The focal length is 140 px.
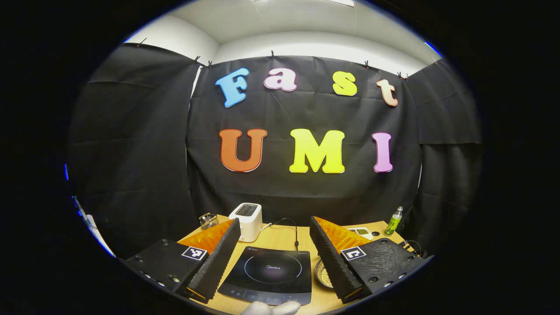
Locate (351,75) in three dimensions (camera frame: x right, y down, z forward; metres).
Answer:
(0.536, -0.701, 0.733)

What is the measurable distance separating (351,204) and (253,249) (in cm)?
65.2

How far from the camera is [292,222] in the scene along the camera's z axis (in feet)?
2.552

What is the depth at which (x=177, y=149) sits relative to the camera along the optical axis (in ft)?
2.386

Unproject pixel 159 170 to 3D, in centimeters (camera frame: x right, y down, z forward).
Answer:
(-70.0, 6.9, 59.8)

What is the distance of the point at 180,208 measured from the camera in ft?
2.313

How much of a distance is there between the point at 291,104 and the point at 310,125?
192mm

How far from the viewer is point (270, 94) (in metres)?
0.795

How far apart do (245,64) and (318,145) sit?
0.873m

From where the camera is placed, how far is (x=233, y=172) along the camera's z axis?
817mm

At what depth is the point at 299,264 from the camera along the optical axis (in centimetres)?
35.9

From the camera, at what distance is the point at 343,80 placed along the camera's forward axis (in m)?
0.745

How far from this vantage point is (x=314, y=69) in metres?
0.755

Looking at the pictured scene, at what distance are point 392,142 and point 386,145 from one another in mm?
66

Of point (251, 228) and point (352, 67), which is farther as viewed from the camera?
point (352, 67)

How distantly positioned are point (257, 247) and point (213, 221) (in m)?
0.289

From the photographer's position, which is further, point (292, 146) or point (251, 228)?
point (292, 146)

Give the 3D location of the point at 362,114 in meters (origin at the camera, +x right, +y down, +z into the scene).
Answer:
(0.544, -0.337, 0.743)

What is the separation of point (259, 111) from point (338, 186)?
0.704 m

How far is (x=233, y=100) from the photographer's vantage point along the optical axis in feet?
2.676
